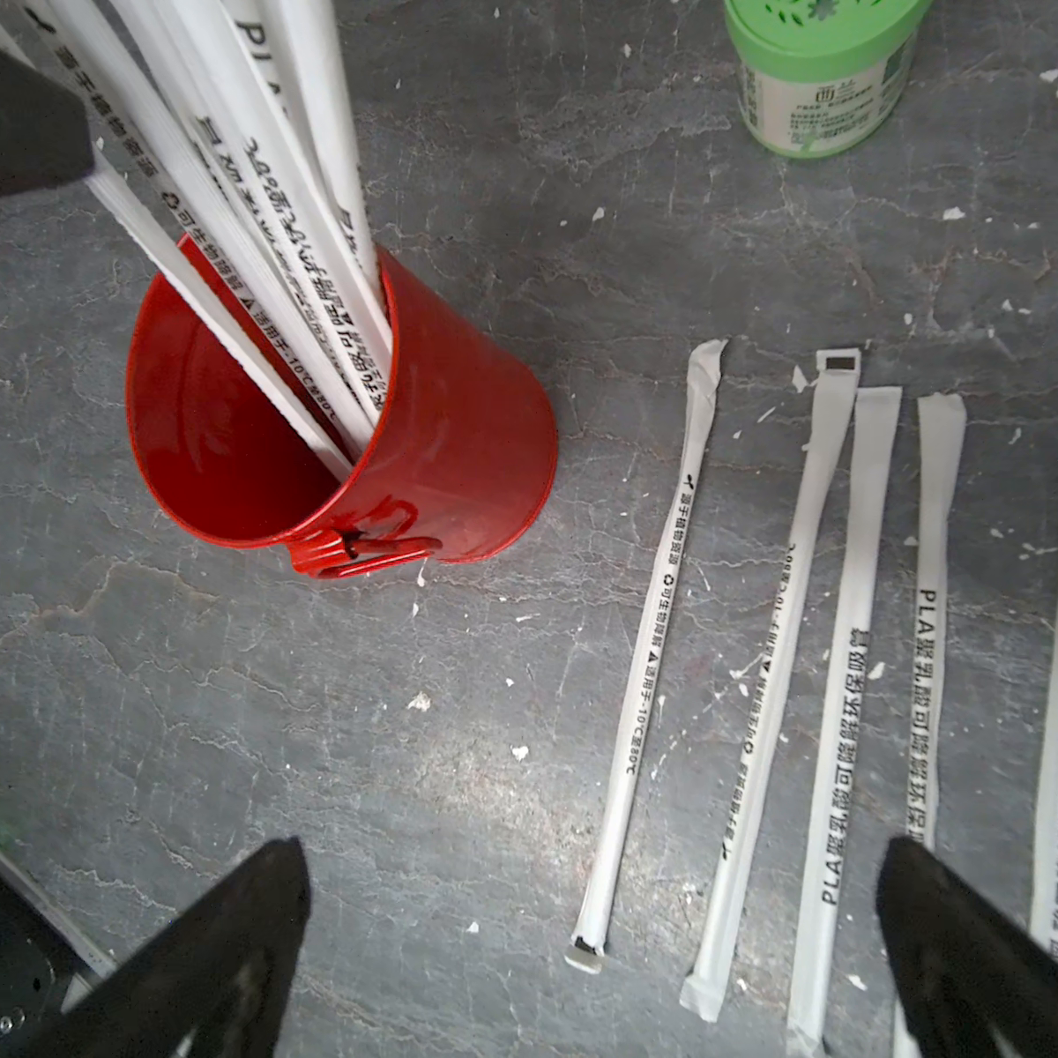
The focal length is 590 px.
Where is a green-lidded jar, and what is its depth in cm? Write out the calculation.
Location: (823, 75)
Edge pixels: (740, 78), (905, 78)
Apparent size = 905 - 740 = 165 px
Real size ≈ 5.7 cm
Distance = focal length · real size / apparent size = 590 · 5.7 / 165 = 20.4 cm
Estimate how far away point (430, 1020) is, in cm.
25.4
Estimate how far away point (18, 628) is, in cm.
34.9
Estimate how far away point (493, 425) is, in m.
0.20
